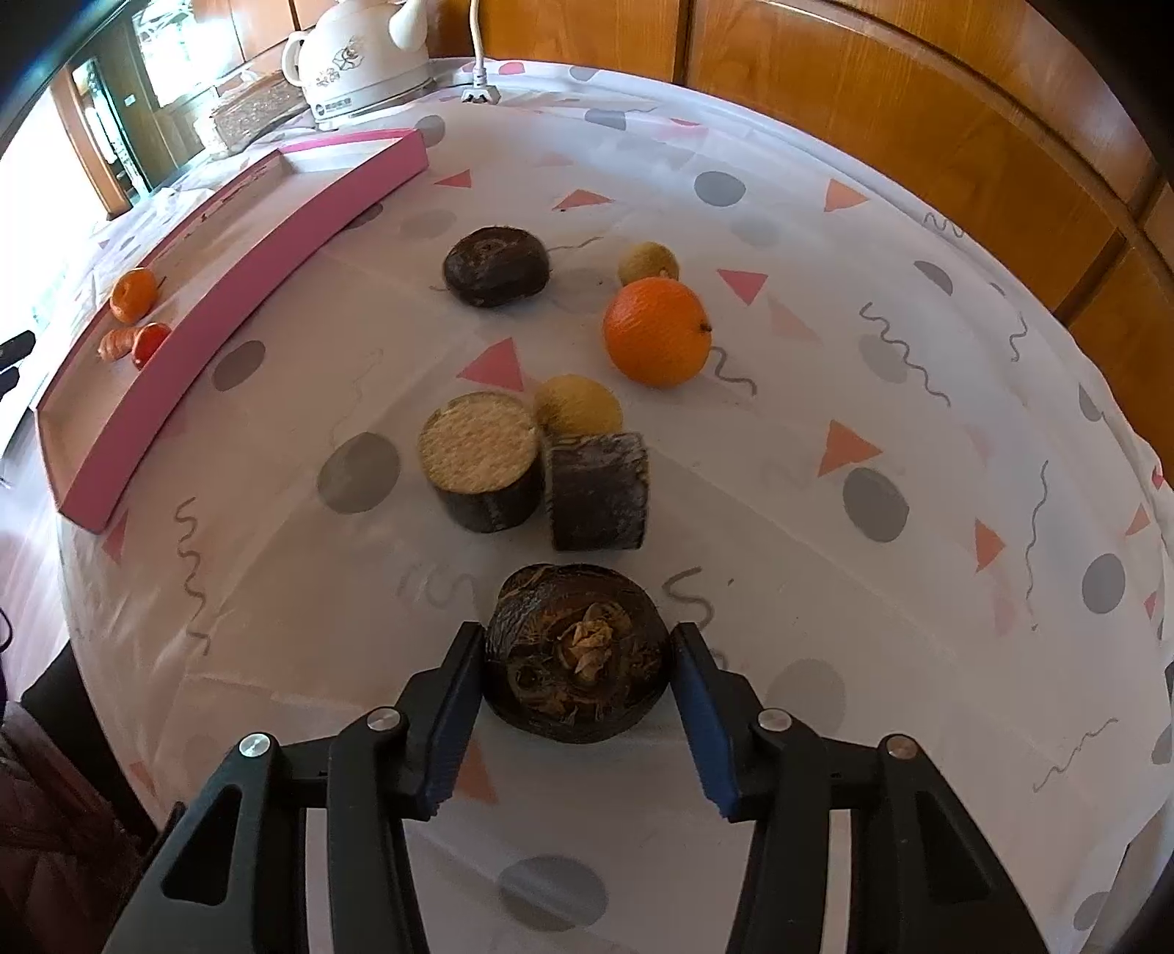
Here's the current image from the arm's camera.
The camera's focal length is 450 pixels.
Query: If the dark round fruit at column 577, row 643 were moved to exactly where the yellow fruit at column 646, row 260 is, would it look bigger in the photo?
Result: no
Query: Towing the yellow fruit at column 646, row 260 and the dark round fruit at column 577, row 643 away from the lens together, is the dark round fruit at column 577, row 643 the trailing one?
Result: yes
